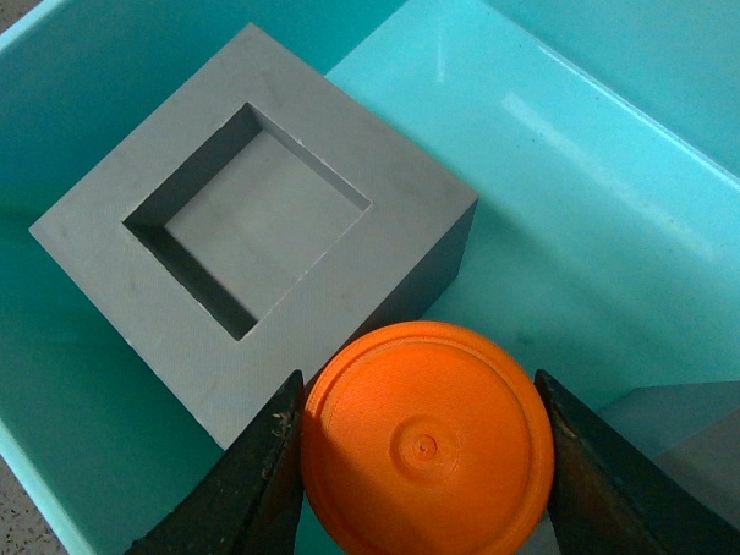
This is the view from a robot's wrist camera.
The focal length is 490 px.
1. Need depth of point x=274, y=259 from the camera.
14 centimetres
2. Tell me how far it is between point x=236, y=446 and point x=274, y=259.
7 centimetres
3. Distance of point x=626, y=114 relative to point x=126, y=142?
20 centimetres
